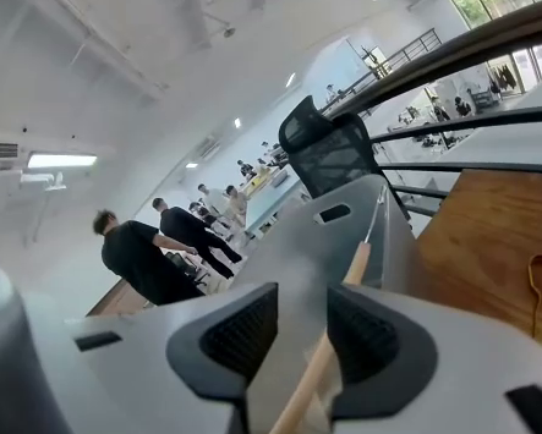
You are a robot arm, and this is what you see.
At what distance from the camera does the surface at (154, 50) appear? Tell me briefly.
The camera is separated from the surface at (154, 50) by 195.6 cm.

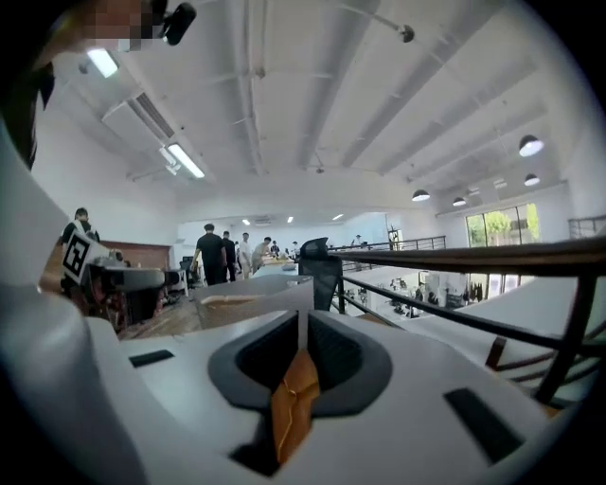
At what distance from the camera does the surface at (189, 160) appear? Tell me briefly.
The camera is separated from the surface at (189, 160) by 204.7 cm.

